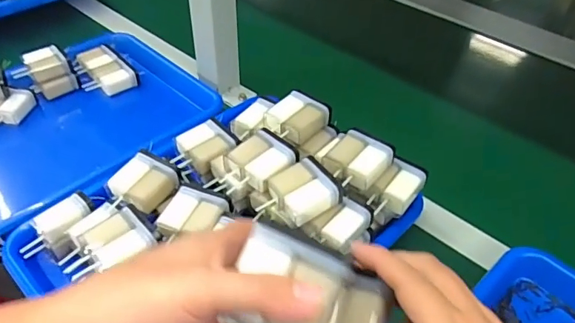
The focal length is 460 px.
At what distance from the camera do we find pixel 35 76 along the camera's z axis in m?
0.576

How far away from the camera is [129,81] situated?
60.5 cm

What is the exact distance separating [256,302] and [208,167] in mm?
261

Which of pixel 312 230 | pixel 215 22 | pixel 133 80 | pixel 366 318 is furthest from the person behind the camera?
pixel 133 80

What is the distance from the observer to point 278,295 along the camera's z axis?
7.45 inches

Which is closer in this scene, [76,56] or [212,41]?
[212,41]

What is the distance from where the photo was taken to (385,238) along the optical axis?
42.7 centimetres

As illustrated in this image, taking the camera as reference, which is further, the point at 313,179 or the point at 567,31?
the point at 567,31

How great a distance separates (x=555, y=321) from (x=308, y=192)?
0.809 feet

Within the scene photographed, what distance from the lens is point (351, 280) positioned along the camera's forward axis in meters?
0.260

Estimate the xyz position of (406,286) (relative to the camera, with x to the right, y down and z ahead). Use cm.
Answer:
(6.0, 6.3, 23.1)

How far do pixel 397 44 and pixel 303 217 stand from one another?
3.016 ft

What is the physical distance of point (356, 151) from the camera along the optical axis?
16.02 inches

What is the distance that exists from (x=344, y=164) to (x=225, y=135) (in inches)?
5.03

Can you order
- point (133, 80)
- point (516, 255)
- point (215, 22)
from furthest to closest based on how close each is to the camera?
1. point (133, 80)
2. point (215, 22)
3. point (516, 255)

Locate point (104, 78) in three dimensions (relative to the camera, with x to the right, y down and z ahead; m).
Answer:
(-0.240, -0.108, 0.597)

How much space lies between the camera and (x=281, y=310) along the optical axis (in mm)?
189

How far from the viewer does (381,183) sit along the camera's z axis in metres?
0.409

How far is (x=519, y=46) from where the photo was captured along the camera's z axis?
0.820 metres

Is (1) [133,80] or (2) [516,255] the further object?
(1) [133,80]

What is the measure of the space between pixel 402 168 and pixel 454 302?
8.35 inches

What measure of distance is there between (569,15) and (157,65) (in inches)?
40.78

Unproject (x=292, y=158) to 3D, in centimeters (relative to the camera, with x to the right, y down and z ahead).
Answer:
(0.4, -0.2, 39.9)
